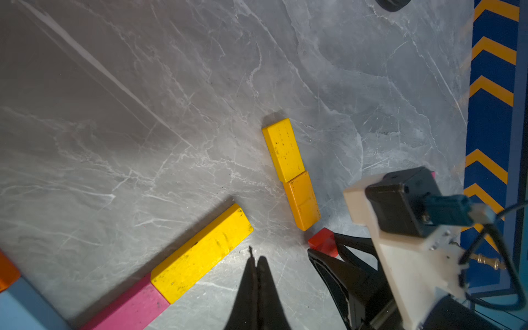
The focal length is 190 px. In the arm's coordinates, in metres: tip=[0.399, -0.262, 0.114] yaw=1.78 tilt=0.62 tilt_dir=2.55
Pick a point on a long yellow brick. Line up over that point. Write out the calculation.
Long yellow brick: at (176, 274)
Where the gripper would land: (213, 212)
Error right in the image: about -0.034 m
Error up in the image: about -0.042 m
Image right, in the arm's axes = (cos(yaw), sin(yaw)) = (cos(1.78), sin(1.78)) = (-0.208, 0.978)
Image up, in the arm's axes = (-sin(yaw), cos(yaw)) = (-0.978, -0.208)
Move = error right * image right + error up * image up = -0.034 * (-0.208, 0.978) + (-0.042) * (-0.978, -0.208) = (0.048, -0.025) m
New position = tip + move = (0.399, -0.262) + (0.048, -0.025) = (0.447, -0.287) m
Distance to move = sqrt(0.048^2 + (-0.025)^2) = 0.054 m
Lined up before moving (within 0.02 m)? 0.054 >= 0.02, so no
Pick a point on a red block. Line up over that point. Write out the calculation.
Red block: at (138, 306)
Where the gripper would land: (213, 212)
Error right in the image: about -0.064 m
Error up in the image: about -0.060 m
Image right, in the arm's axes = (cos(yaw), sin(yaw)) = (cos(1.78), sin(1.78)) = (-0.208, 0.978)
Image up, in the arm's axes = (-sin(yaw), cos(yaw)) = (-0.978, -0.208)
Move = error right * image right + error up * image up = -0.064 * (-0.208, 0.978) + (-0.060) * (-0.978, -0.208) = (0.072, -0.050) m
New position = tip + move = (0.399, -0.262) + (0.072, -0.050) = (0.471, -0.312) m
Distance to move = sqrt(0.072^2 + (-0.050)^2) = 0.088 m
Lined up before moving (within 0.02 m)? 0.088 >= 0.02, so no
